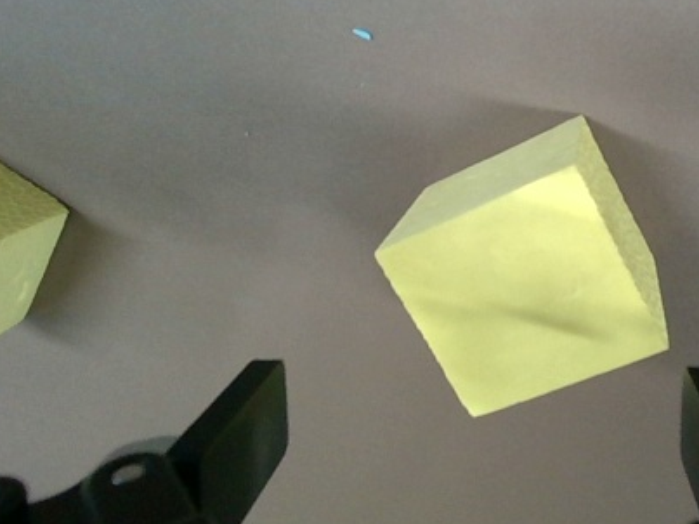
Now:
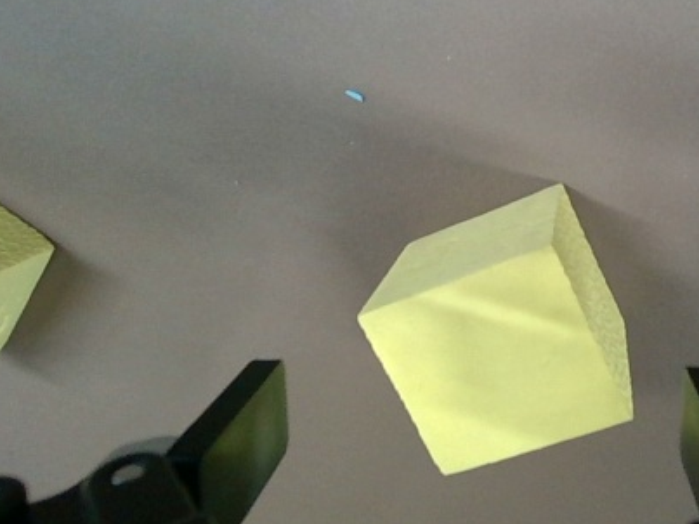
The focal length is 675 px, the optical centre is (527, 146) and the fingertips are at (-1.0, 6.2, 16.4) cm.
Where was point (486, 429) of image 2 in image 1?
[514, 366]
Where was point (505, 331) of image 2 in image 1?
[530, 262]
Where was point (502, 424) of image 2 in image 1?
[530, 360]
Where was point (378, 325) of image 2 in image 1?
[397, 261]
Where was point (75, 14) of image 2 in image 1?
out of view
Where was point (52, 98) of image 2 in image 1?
[56, 56]
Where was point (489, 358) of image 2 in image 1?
[514, 292]
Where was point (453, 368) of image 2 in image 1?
[476, 304]
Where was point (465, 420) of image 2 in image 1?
[492, 358]
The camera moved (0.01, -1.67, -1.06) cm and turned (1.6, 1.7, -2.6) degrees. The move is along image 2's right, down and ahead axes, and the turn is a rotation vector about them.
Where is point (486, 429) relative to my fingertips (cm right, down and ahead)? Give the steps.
In image 1: (514, 366)
Lens distortion: small
With the camera's turn undone = (514, 366) rotated by (-1.6, -1.7, 2.6) degrees = (483, 386)
Parallax in y = 386 − 429 = -43 px
Pixels from centre = 386 − 146 = 240 px
Depth = (focal length × move down − pixels from centre × move ahead) / parallax = (675 × (-1.67) − 240 × (-1.06)) / (-43) = (-1127.25 − (-254.4)) / (-43) = -872.85 / (-43) = 20.3 cm
Right of the camera = (x − centre x) × depth / focal length = (486 − 527) × 20.3 / 675 = -1.2 cm
Down from the camera = (y − centre y) × depth / focal length = (429 − 146) × 20.3 / 675 = 8.5 cm
From the fingertips = (right, down, depth) − fingertips = (-1.2, 8.5, 20.3) − (-1.0, 6.2, 16.4) = (-0.2, 2.3, 3.9) cm
Between the fingers? no
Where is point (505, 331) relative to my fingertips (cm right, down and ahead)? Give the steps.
In image 1: (530, 262)
Lens distortion: small
With the camera's turn undone = (530, 262) rotated by (-1.6, -1.7, 2.6) degrees = (504, 281)
Parallax in y = 281 − 331 = -50 px
Pixels from centre = 281 − 146 = 135 px
Depth = (focal length × move down − pixels from centre × move ahead) / parallax = (675 × (-1.67) − 135 × (-1.06)) / (-50) = (-1127.25 − (-143.1)) / (-50) = -984.15 / (-50) = 19.7 cm
Right of the camera = (x − centre x) × depth / focal length = (505 − 527) × 19.7 / 675 = -0.6 cm
Down from the camera = (y − centre y) × depth / focal length = (331 − 146) × 19.7 / 675 = 5.4 cm
From the fingertips = (right, down, depth) − fingertips = (-0.6, 5.4, 19.7) − (-1.0, 6.2, 16.4) = (0.4, -0.8, 3.3) cm
Between the fingers? no
